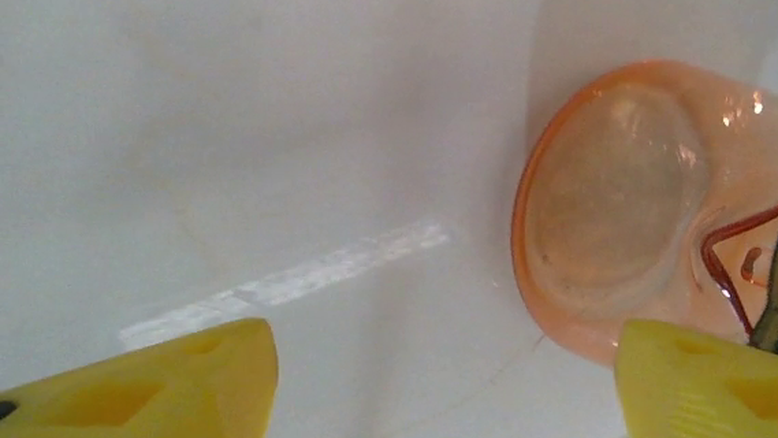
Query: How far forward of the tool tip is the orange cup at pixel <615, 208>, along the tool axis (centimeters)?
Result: 9.7cm
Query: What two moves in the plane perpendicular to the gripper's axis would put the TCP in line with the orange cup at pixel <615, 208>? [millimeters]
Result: 62mm right, 33mm down
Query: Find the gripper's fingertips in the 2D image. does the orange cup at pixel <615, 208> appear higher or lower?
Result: higher
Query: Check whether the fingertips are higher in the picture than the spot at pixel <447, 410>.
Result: yes
